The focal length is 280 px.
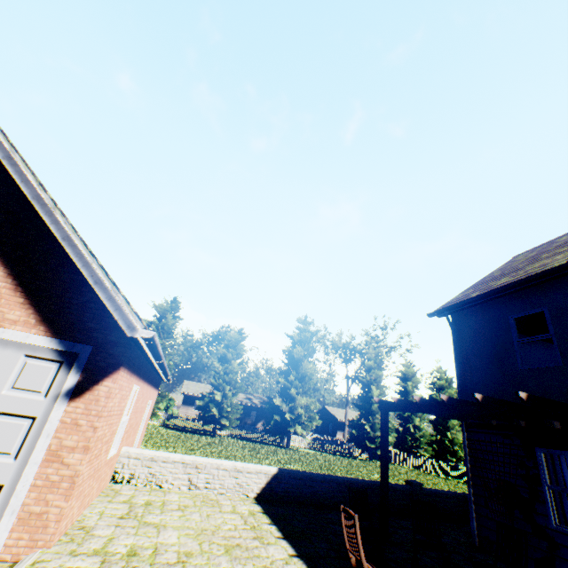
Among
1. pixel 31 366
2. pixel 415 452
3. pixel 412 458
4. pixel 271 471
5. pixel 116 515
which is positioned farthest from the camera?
pixel 415 452

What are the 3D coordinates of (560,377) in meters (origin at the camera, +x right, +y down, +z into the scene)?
(6.84, 2.32, 7.03)

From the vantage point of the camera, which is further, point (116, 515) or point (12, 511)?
point (116, 515)

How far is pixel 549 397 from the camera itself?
23.4 ft

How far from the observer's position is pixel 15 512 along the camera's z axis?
13.6ft

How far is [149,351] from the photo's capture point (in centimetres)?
641

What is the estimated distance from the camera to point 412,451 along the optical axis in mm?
33250

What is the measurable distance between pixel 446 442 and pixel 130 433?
3711 centimetres

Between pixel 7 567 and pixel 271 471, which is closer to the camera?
pixel 7 567

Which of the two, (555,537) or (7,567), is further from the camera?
(555,537)

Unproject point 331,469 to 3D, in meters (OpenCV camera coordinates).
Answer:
(3.00, 11.69, 17.94)

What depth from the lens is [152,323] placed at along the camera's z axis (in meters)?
28.5

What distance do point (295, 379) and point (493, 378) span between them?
23.3 meters

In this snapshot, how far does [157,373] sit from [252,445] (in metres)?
16.5

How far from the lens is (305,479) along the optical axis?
9.12m

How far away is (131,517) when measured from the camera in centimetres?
566

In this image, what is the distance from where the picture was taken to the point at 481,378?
8.91 metres

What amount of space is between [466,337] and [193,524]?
9584 millimetres

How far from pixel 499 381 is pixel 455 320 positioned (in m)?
2.54

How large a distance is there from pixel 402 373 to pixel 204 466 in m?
34.7

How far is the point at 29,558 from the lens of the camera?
3881mm

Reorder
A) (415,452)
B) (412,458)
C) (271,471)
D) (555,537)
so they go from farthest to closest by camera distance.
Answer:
(415,452), (412,458), (271,471), (555,537)

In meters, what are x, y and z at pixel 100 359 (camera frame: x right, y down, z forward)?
(-3.36, 1.39, 5.20)
